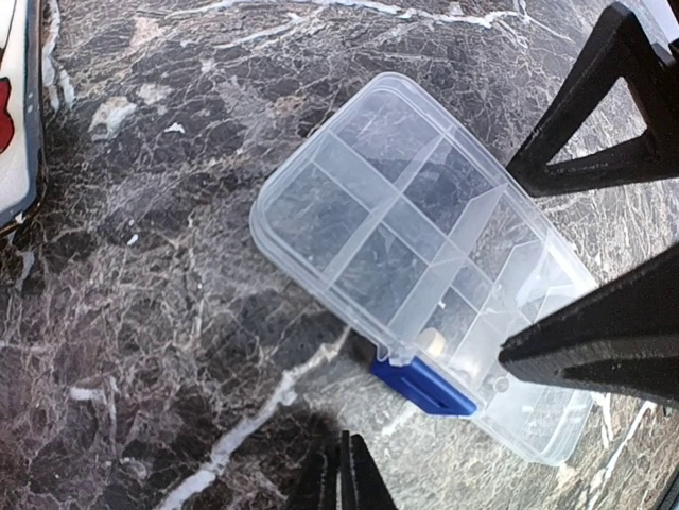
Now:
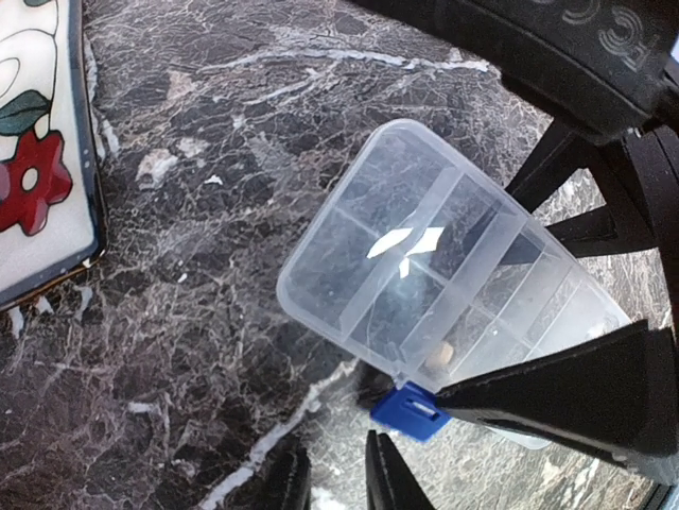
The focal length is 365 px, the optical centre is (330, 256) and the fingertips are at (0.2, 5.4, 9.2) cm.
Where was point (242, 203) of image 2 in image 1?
[206, 153]
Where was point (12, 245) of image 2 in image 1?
out of view
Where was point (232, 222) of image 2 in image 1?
[194, 174]
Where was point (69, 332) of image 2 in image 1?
[9, 303]
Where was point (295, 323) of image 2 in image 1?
[264, 295]
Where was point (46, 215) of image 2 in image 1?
out of view
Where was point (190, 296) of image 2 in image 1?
[140, 262]
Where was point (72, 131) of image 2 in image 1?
[20, 76]
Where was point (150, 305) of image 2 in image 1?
[95, 272]
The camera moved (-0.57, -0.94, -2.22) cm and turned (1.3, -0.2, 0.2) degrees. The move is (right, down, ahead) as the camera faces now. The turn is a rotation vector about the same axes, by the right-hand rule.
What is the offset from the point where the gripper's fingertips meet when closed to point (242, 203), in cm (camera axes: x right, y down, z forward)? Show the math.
Match in image 1: (206, 153)
Lens distortion: too large to triangulate
Estimated depth ≈ 12.3 cm
Right of the camera = (x - centre x) · depth / focal length = (242 - 330) · 12.3 / 365 = -3.0 cm
Down from the camera = (y - centre y) · depth / focal length = (203 - 256) · 12.3 / 365 = -1.8 cm
Offset = (right, down, depth) - fingertips = (-3.0, -1.8, 12.3) - (0.2, 5.4, 9.2) = (-3.2, -7.2, 3.1) cm
Is that point where the fingertips would close? no
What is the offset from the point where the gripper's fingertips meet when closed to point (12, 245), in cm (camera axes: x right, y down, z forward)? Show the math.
Match in image 1: out of view, so can't triangulate
Estimated depth ≈ 8.5 cm
Right of the camera ≈ -10.1 cm
Down from the camera ≈ -0.3 cm
Offset = (right, down, depth) - fingertips = (-10.1, -0.3, 8.5) - (0.2, 5.4, 9.2) = (-10.3, -5.7, -0.7) cm
Is that point where the fingertips would close? no
